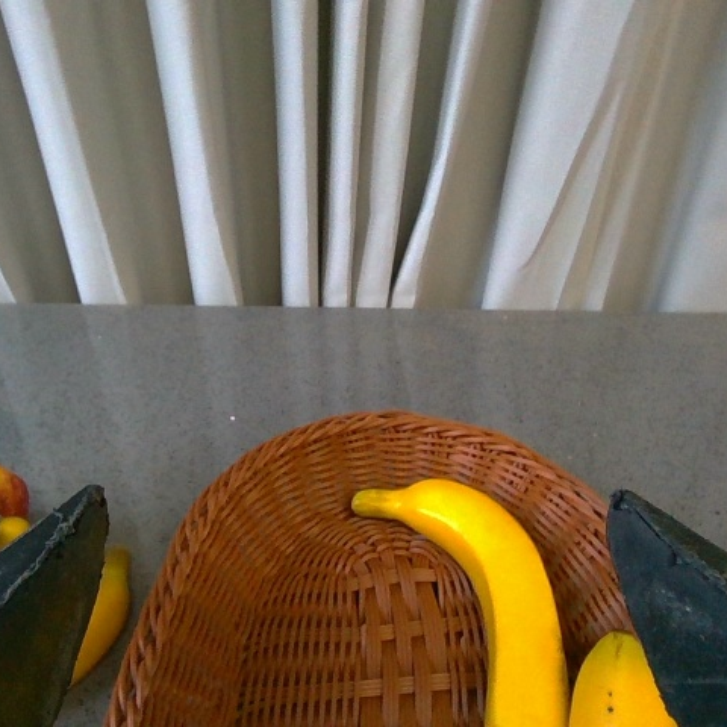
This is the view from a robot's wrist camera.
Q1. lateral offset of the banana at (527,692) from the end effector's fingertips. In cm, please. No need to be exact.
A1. right 9 cm

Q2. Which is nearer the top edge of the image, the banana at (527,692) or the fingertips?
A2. the fingertips

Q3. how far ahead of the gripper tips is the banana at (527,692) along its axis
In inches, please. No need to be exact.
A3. around 3 in

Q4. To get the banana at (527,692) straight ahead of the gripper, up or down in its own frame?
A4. down

